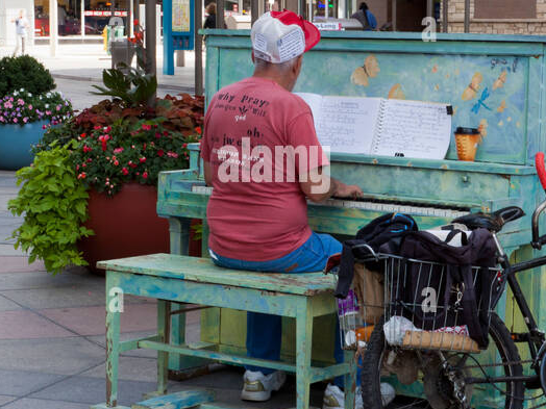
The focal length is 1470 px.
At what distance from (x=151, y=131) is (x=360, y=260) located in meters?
4.04

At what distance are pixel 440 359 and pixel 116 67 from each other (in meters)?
5.53

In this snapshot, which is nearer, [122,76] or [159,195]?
[159,195]

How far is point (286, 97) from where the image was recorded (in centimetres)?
568

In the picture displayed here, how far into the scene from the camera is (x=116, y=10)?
2557 inches

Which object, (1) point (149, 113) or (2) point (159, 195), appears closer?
(2) point (159, 195)

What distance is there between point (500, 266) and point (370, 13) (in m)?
33.4

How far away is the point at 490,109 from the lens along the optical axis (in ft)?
19.5

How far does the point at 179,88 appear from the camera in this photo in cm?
2935

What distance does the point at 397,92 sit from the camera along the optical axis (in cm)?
624

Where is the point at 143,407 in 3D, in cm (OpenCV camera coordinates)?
(-52, 82, 594)

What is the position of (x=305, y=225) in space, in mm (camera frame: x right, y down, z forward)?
(130, 82, 5812)

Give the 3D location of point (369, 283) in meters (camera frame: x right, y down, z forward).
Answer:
(0.35, 0.29, 5.29)

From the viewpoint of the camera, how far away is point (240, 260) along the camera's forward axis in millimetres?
5827

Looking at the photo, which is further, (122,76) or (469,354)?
(122,76)

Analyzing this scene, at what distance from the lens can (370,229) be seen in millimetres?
5320

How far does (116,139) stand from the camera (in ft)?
29.5

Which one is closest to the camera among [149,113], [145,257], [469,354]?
[469,354]

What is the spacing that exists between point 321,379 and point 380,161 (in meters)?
0.92

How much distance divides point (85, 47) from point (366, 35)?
5713 centimetres

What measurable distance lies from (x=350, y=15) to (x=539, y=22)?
34.3ft

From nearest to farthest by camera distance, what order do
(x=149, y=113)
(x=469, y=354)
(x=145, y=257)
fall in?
(x=469, y=354) → (x=145, y=257) → (x=149, y=113)

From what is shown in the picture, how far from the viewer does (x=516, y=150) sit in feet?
19.2
